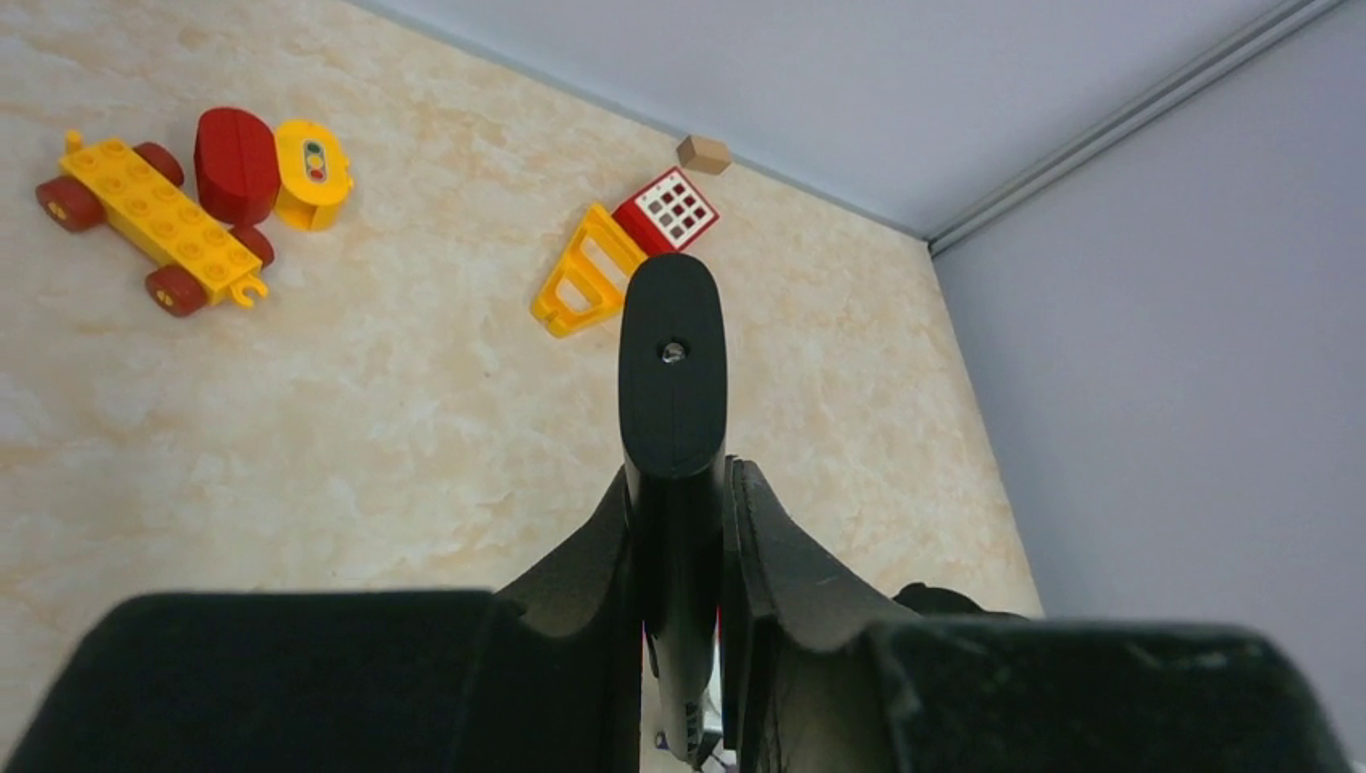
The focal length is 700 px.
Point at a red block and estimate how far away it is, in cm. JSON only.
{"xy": [237, 161], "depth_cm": 40.3}
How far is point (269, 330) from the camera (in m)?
0.41
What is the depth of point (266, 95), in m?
0.47
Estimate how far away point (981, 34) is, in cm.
69.5
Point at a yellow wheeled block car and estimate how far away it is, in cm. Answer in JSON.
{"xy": [153, 221], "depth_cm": 36.6}
